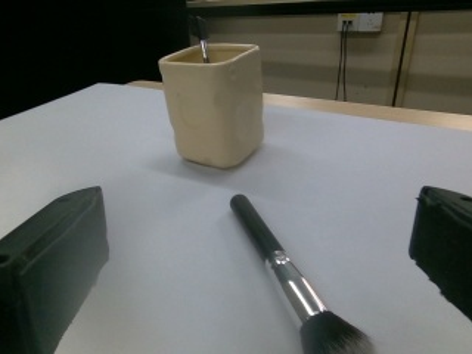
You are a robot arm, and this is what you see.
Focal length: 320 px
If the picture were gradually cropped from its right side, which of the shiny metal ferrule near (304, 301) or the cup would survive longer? The cup
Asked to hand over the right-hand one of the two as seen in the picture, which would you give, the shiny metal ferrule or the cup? The shiny metal ferrule
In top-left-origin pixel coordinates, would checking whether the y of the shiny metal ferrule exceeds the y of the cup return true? Yes
